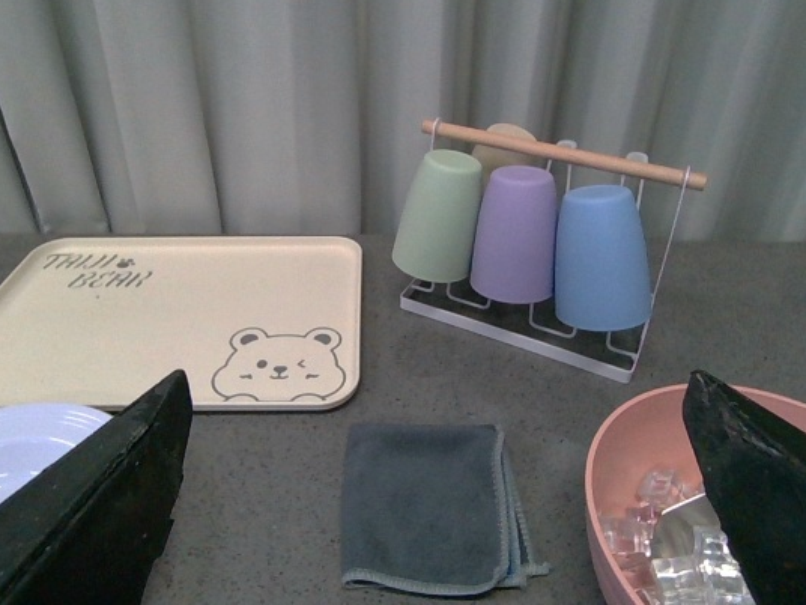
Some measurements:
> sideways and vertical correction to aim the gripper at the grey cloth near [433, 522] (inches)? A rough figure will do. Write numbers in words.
right by one inch and down by eleven inches
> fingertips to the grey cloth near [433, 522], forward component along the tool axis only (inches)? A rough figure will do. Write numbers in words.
seven inches
